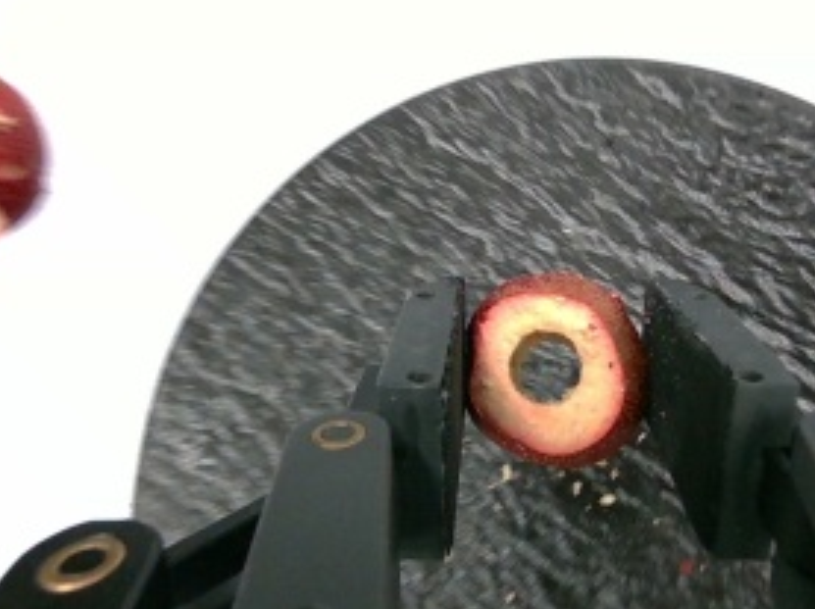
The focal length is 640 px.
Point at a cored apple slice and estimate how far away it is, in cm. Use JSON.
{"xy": [572, 431], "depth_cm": 8.1}
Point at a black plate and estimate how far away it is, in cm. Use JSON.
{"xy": [610, 169], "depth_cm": 15.4}
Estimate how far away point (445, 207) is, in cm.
16.4
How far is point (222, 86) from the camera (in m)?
0.21
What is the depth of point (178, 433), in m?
0.16
